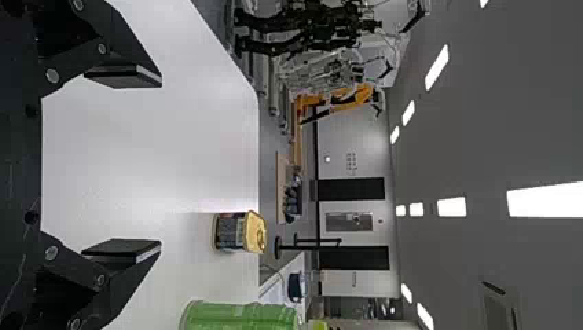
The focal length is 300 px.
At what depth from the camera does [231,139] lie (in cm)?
50.2

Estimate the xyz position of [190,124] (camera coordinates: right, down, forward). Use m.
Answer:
(-0.124, -0.048, 0.363)

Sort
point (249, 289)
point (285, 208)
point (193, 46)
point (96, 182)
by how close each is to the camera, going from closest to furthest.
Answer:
point (96, 182) < point (193, 46) < point (249, 289) < point (285, 208)

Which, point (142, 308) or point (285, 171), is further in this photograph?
point (285, 171)

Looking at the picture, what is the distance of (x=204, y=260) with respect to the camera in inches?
14.80

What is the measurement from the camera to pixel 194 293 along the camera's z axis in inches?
13.58

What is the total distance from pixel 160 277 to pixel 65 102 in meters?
0.17

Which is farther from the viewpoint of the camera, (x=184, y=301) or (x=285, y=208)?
(x=285, y=208)

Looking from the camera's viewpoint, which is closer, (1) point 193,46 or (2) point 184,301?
(2) point 184,301

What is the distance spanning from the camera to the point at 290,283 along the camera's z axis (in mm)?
1447

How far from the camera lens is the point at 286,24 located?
8.282 feet

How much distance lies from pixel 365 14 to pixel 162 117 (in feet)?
8.93

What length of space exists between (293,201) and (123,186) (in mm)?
4718

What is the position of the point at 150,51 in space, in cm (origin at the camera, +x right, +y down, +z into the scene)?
(-14.0, -11.1, 29.2)

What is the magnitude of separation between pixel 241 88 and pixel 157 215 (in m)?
0.34

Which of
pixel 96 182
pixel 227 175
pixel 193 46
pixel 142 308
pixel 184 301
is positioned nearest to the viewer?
pixel 96 182

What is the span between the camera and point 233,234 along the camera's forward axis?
39.7 centimetres

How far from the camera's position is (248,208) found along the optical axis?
570mm

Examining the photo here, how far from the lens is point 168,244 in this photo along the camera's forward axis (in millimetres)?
298

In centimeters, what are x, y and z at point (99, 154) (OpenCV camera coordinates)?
(-14.2, -0.7, 21.8)

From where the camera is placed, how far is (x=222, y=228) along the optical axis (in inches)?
15.77

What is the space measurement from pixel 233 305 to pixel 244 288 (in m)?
0.20
